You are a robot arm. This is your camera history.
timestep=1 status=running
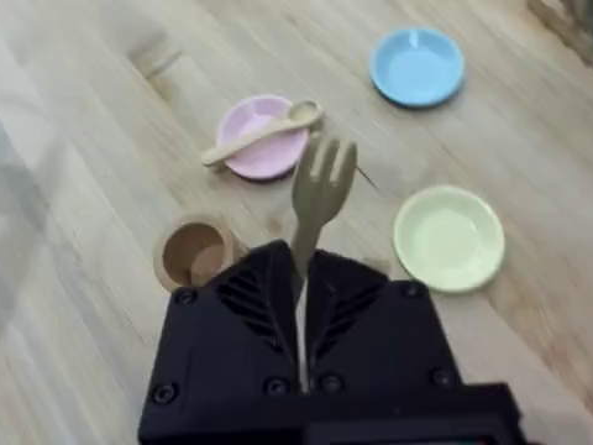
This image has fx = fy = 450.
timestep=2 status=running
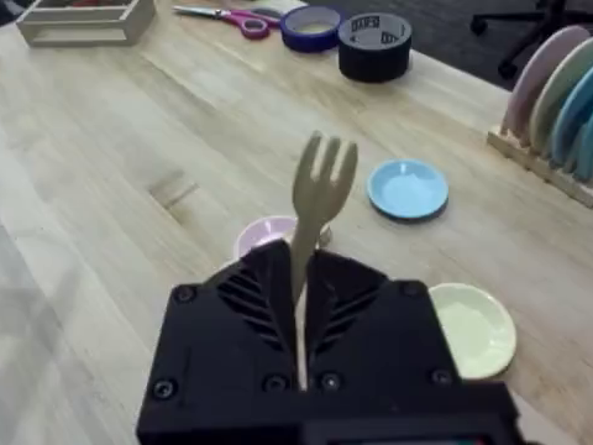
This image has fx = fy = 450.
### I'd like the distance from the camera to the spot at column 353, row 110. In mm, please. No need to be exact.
553

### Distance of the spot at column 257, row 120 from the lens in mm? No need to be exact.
557

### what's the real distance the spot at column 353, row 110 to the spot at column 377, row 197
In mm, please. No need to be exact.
151

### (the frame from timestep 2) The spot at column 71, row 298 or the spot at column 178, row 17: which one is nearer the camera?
spot at column 71, row 298

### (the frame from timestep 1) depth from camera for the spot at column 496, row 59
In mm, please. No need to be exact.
390

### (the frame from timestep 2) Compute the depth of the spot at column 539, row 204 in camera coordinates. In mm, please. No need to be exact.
436

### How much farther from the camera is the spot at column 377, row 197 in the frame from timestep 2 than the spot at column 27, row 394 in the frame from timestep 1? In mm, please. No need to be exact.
107

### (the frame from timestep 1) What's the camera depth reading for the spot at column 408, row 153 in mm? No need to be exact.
372

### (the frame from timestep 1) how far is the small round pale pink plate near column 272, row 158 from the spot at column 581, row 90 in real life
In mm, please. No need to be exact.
261

